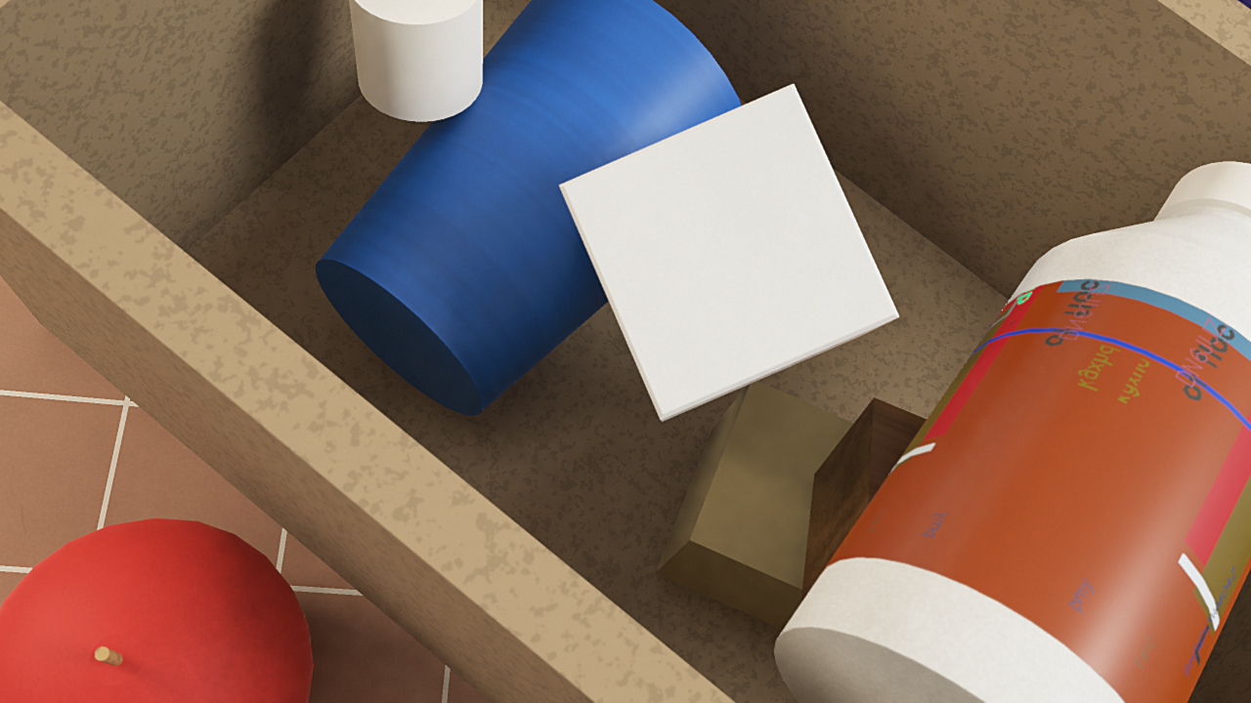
The cube near (728, 252) vs the cap near (418, 56): is the first one nearer the camera?

Yes.

Which of the two, the spot at (604, 435) or the spot at (127, 673), is further from the camera?

The spot at (604, 435).

Say the depth of the cup near (494, 205). Use inches. Roughly is fine. Don't use digits.

Ten inches.

Check whether the distance from the camera to the spot at (1010, 481) is below 20 inches.

Yes.

Say the depth of the spot at (539, 366). Use inches. Roughly is fine. Don't use digits.

Twelve inches.

Camera-to-spot at (698, 224) range (inches)? Roughly is fine. Don't use digits.

Eight inches.

What's the camera's distance to the spot at (416, 91) (inches)? Roughly is fine. Don't use digits.

Ten inches.

The cube near (728, 252) is how far from the cap near (418, 56) (inches)? Roughly is fine. Don't use digits.

Three inches.

